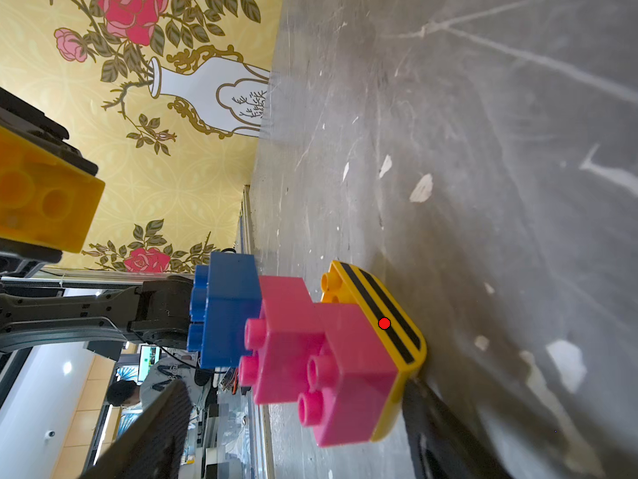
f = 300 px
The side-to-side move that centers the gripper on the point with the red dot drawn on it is 3 cm to the right.
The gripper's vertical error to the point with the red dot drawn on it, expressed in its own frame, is 2 cm up.
